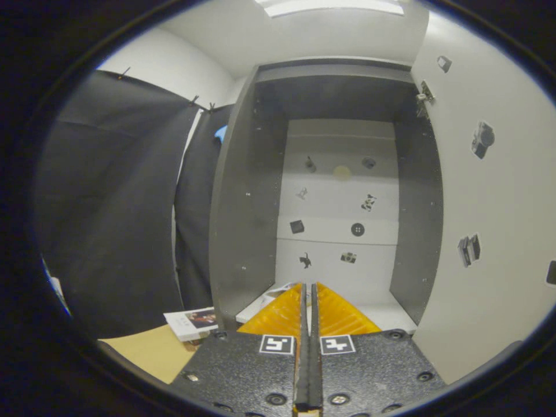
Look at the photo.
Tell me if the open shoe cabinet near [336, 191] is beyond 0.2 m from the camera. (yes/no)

yes

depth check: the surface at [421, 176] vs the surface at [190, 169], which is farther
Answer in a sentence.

Of the surface at [421, 176] and the surface at [190, 169], the one with the larger depth is the surface at [190, 169].

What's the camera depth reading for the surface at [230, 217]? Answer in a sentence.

The distance from the camera to the surface at [230, 217] is 0.308 m.

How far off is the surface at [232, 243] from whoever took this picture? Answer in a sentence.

The range from the camera to the surface at [232, 243] is 0.313 m.

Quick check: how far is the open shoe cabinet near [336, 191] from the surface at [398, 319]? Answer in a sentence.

The distance of the open shoe cabinet near [336, 191] from the surface at [398, 319] is about 0.408 m.

